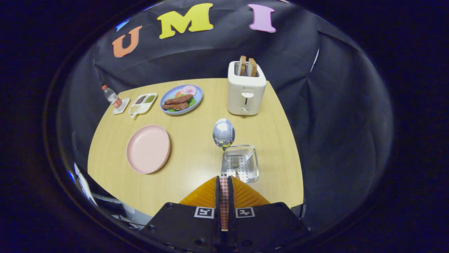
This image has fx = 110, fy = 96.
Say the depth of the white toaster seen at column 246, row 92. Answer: roughly 33.4 cm
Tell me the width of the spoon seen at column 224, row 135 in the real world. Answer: roughly 4.1 cm
